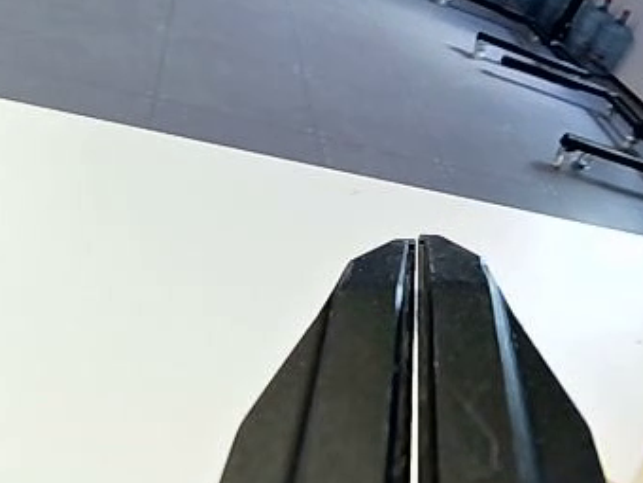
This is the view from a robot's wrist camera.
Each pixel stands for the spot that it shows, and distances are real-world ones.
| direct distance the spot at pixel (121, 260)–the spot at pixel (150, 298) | 2.6 cm |
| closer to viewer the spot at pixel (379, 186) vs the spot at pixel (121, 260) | The spot at pixel (121, 260) |
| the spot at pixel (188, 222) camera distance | 31.8 cm |
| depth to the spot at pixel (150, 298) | 27.4 cm |
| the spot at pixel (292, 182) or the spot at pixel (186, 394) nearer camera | The spot at pixel (186, 394) |
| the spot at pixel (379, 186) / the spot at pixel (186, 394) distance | 20.5 cm |
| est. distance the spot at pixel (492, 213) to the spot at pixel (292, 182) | 15.5 cm |
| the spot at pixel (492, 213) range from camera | 41.9 cm |
